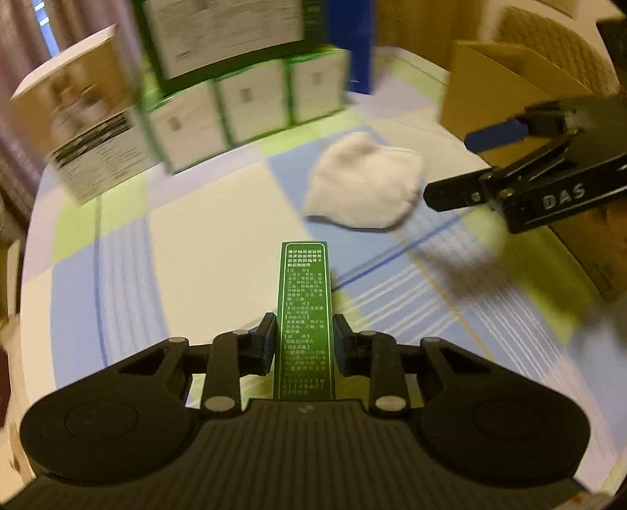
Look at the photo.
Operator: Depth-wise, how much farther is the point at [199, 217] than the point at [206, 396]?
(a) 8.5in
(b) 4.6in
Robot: a
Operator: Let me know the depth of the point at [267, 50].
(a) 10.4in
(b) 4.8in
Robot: a
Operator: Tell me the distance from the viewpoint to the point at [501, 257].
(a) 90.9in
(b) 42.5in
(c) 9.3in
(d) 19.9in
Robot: c
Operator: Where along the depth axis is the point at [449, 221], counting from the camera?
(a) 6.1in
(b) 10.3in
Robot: b
